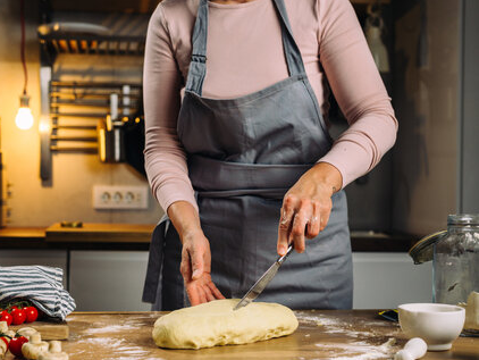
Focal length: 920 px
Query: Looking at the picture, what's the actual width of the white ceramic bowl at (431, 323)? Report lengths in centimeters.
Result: 10.3 cm
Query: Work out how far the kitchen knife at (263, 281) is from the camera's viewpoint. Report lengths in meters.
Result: 1.659 m
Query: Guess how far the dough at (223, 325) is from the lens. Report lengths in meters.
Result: 1.529 m
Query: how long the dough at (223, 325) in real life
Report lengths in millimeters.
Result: 239 mm
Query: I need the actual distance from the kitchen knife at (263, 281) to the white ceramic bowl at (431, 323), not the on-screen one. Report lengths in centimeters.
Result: 31.1 cm
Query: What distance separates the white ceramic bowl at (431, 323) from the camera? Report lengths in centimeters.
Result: 149.0 cm
